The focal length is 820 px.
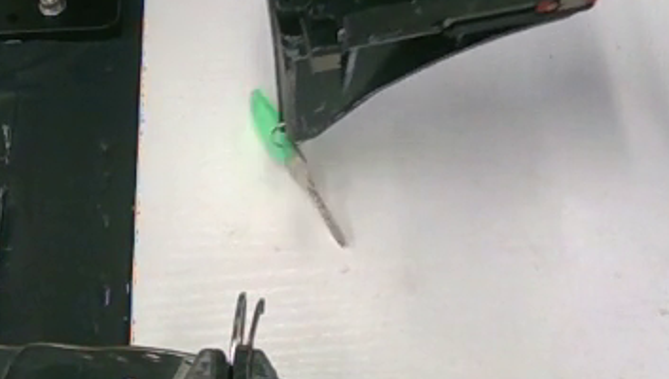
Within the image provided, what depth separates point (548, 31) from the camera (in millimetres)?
434

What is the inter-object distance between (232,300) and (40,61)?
0.165 meters

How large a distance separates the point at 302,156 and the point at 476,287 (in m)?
0.099

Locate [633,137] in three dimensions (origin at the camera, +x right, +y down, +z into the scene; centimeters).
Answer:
(13.8, -2.3, 40.5)

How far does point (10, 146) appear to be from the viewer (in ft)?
1.242

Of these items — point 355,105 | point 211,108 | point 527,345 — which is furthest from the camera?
point 211,108

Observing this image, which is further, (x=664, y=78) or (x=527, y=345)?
(x=664, y=78)

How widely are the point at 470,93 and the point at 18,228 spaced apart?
224 mm

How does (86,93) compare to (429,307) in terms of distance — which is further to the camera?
(86,93)

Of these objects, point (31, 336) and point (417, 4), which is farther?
point (31, 336)

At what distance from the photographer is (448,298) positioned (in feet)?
1.163

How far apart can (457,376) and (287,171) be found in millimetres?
120

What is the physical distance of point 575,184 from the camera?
15.30 inches

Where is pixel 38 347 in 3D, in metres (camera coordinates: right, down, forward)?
(-0.123, 0.065, 0.324)

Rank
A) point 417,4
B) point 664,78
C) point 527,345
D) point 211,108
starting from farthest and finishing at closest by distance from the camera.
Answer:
1. point 664,78
2. point 211,108
3. point 527,345
4. point 417,4

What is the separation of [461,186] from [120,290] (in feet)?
0.527

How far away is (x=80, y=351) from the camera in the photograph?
0.325 m

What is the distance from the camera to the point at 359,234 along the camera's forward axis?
1.206ft

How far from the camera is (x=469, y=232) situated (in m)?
0.372

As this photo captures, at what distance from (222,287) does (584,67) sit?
211mm

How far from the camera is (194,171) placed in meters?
0.379

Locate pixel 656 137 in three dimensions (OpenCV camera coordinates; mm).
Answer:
(149, -23, 406)

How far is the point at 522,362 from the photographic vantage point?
13.44 inches
